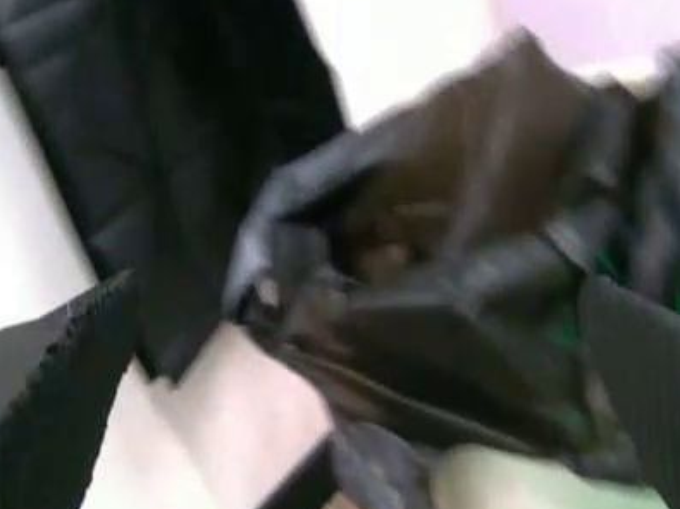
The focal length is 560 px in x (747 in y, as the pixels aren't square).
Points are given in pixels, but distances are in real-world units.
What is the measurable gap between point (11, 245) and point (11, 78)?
93 mm

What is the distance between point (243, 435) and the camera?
55.2 cm

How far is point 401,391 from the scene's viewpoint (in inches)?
10.77

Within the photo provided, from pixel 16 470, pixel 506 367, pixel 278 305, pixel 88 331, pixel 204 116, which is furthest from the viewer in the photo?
pixel 204 116

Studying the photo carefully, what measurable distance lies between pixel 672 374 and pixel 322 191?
0.28 metres

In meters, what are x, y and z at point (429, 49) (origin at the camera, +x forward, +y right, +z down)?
(0.729, 0.113, -0.195)

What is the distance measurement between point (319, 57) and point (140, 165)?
16.9 centimetres

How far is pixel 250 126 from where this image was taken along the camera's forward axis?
1.711ft

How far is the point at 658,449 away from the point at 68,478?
102mm

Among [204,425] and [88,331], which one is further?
[204,425]

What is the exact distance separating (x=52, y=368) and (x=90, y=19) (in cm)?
39.9

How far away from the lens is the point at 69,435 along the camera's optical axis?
92 mm

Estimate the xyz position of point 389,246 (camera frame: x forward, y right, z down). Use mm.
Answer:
(363, 32, -3)

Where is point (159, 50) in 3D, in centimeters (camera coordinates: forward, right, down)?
(46.6, -15.1, -12.7)

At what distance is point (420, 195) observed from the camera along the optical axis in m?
0.35

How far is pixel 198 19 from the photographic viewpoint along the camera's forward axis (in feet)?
1.59

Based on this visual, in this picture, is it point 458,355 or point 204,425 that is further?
point 204,425

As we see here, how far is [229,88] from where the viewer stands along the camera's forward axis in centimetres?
50.7

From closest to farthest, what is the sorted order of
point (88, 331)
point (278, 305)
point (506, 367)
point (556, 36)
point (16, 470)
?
point (16, 470) → point (88, 331) → point (506, 367) → point (278, 305) → point (556, 36)

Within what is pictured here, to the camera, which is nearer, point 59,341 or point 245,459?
point 59,341

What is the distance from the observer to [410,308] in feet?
0.85

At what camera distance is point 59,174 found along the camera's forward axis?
0.42m

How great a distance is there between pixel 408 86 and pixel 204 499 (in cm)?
43.4
